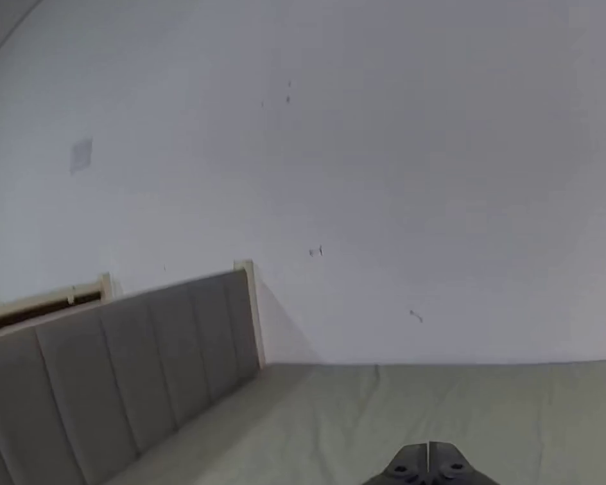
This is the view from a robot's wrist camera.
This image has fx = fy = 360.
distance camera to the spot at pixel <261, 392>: 105.5 cm
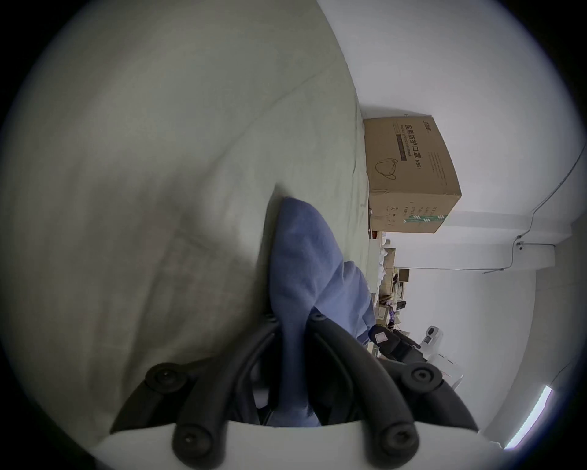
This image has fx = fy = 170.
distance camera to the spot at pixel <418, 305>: 232.5 cm
